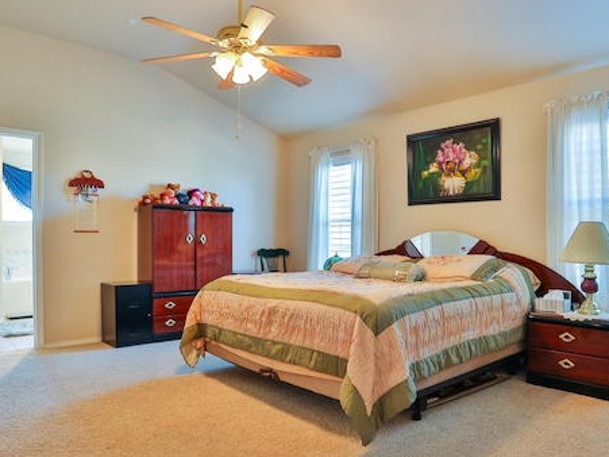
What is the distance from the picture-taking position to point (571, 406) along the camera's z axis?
2.87 metres

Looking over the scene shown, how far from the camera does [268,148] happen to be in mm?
6593

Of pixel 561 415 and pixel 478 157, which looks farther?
pixel 478 157

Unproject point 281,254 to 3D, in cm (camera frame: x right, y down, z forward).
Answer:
(-31, 38, 656)

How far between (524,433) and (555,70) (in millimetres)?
2947

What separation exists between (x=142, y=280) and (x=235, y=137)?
219 cm

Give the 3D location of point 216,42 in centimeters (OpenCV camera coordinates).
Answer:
(-54, -117, 307)

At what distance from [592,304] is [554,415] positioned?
3.18ft

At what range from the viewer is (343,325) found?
2598 mm

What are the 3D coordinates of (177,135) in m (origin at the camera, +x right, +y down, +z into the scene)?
(-1.50, -1.10, 5.82)

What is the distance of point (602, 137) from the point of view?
3477mm

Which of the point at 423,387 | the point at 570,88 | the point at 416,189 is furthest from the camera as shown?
the point at 416,189

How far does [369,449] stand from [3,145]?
282 inches

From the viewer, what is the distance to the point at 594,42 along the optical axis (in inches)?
132

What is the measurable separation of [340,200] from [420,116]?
143cm

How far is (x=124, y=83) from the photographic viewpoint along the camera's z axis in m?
5.46

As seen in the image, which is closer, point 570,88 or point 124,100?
point 570,88

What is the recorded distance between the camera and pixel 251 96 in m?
5.80

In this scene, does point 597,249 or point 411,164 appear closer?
point 597,249

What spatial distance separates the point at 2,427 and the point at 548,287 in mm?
3997

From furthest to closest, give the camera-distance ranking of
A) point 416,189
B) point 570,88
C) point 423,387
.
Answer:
1. point 416,189
2. point 570,88
3. point 423,387

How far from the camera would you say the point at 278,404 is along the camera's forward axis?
3.09m

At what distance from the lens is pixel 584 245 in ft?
10.4
